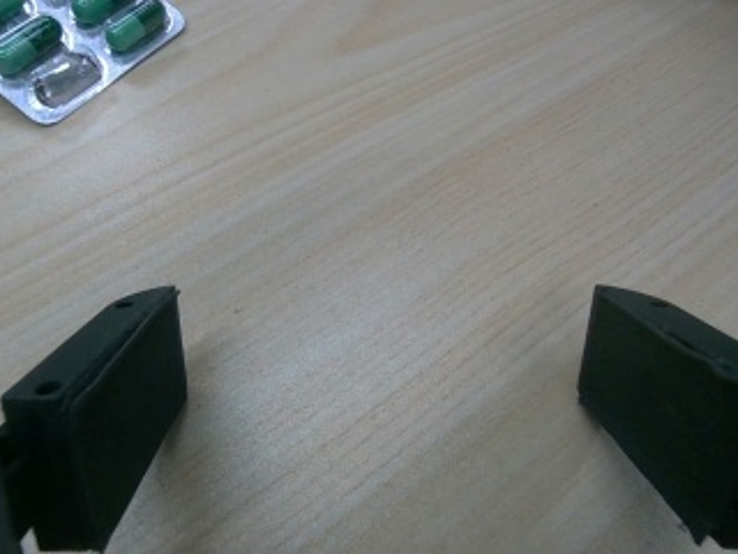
1. Distance of the pack at x=40, y=54 from camera < 8.3 centimetres?
A: No B: Yes
A: No
2. Distance of the spot at x=314, y=42 from camera < 30 centimetres?
A: No B: Yes
B: Yes
3. Distance of the spot at x=667, y=372 from camera < 5 centimetres?
A: No B: Yes
A: No
4. Distance of the spot at x=144, y=439 from camera < 13 centimetres?
A: Yes B: No
A: Yes
5. Distance of the spot at x=185, y=356 from camera < 20 centimetres?
A: Yes B: No
A: Yes
6. Distance of the spot at x=490, y=255 from camera < 6 centimetres?
A: Yes B: No
B: No
7. What distance separates the spot at x=377, y=520 from the camera?
A: 19.8 centimetres B: 4.4 centimetres C: 9.3 centimetres D: 2.1 centimetres
C: 9.3 centimetres
